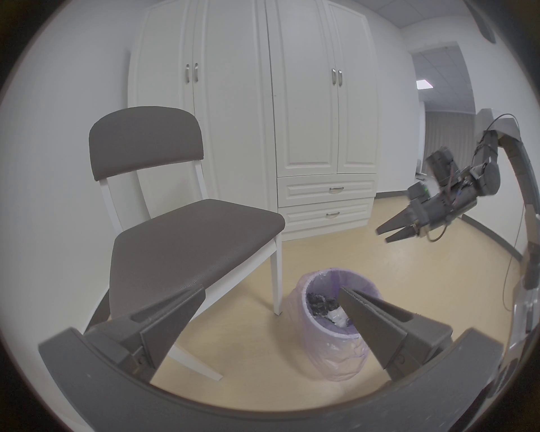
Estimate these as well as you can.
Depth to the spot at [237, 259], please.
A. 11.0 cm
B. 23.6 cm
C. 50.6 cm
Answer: B. 23.6 cm
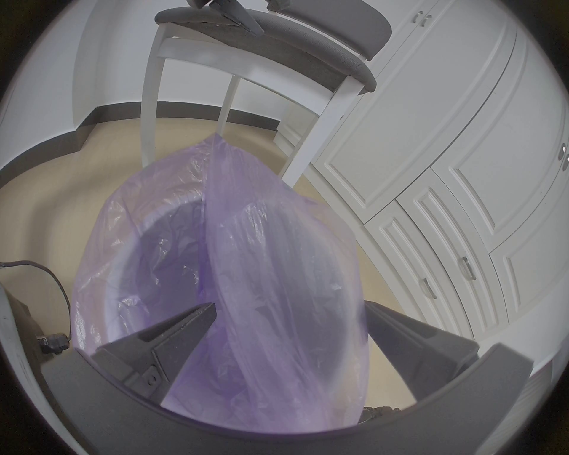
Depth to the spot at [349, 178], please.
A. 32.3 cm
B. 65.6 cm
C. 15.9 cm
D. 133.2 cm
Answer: B. 65.6 cm
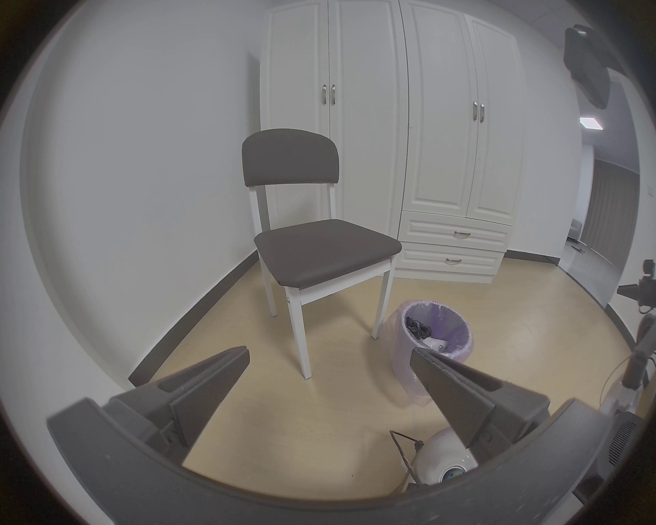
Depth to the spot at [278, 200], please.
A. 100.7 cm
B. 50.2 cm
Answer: A. 100.7 cm
